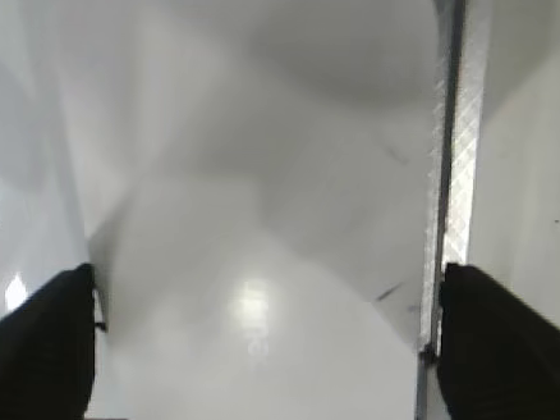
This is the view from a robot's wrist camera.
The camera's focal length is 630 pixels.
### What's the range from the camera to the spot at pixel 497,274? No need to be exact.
6 in.

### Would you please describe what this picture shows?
It shows a close-up of a pale, shiny surface with shadows and reflections, a textured metallic-looking strip on the right, and dark gripper fingers in the lower corners.

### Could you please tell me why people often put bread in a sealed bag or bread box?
It helps keep the bread from drying out and going stale too quickly.

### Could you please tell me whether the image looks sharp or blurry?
The image looks rather blurry, with soft detail and some bright glare.

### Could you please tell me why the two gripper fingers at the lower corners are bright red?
They're actually black.

